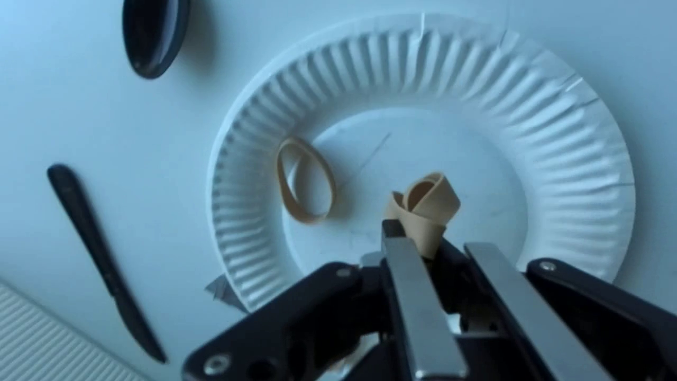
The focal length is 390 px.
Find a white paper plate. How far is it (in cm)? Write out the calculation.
Pixel: (419, 94)
Opposite edges: (210, 171), (622, 137)
Size in the image = √((622 − 210)² + (171 − 137)²) = 413 px
Real size ≈ 20.9 cm
Depth = focal length × real size / size in the image = 390 × 20.9 / 413 = 19.7 cm
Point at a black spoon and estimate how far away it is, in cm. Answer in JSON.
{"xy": [154, 17], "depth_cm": 19.5}
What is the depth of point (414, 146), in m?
0.206
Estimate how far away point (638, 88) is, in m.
0.173
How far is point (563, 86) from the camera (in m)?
0.174
